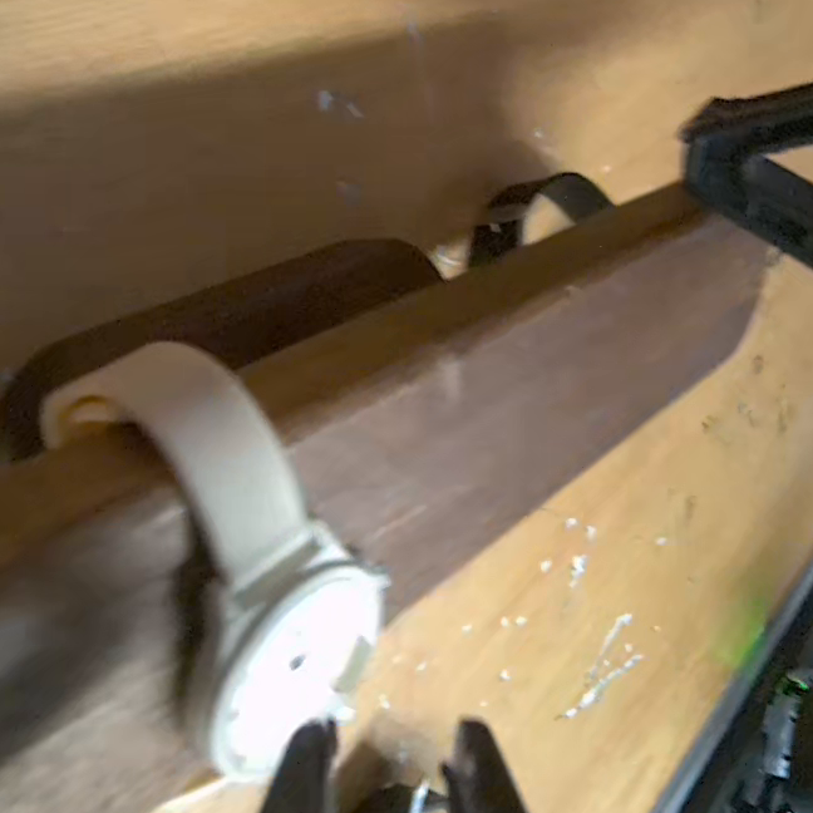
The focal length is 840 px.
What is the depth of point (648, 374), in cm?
19.6
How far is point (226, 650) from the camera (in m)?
0.11
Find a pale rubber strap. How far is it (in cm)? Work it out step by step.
Pixel: (166, 387)
Edge pixels: (93, 372), (310, 541)
Size in pixels = √((310 - 93)² + (541 - 372)²) = 275 px
Physical size ≈ 3.6 cm
Depth = focal length × physical size / size in pixels = 840 × 3.6 / 275 = 11.0 cm
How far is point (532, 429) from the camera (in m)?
0.17
